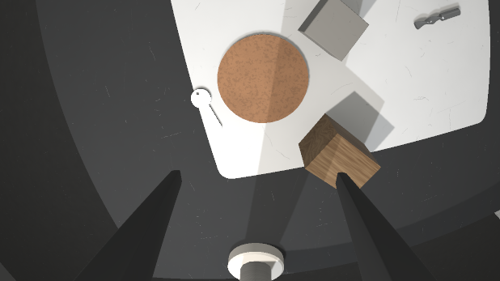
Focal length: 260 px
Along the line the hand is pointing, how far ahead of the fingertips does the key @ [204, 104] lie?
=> The key @ [204, 104]: 185 millimeters.
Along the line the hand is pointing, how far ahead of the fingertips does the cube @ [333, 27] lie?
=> The cube @ [333, 27]: 148 millimeters.
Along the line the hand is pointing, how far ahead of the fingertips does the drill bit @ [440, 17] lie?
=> The drill bit @ [440, 17]: 183 millimeters.
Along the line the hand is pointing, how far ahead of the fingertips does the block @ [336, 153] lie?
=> The block @ [336, 153]: 133 millimeters.
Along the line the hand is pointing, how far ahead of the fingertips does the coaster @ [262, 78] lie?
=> The coaster @ [262, 78]: 185 millimeters.
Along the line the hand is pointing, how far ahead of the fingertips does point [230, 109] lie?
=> Point [230, 109]: 184 millimeters.
